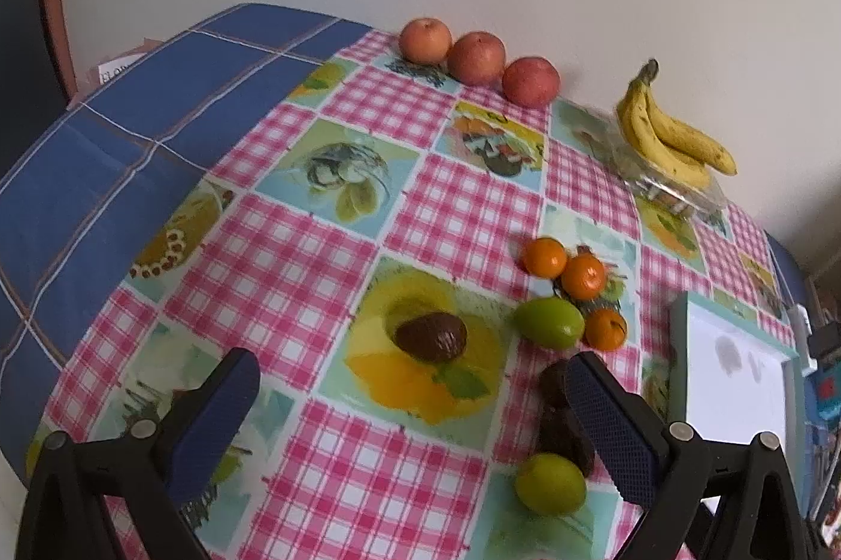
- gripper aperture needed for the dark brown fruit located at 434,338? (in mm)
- The dark brown fruit located at 434,338: about 43 mm.
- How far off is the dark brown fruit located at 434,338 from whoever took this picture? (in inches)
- Its depth is about 8.6 in.
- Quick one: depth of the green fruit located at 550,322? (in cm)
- Estimated at 23.7 cm.
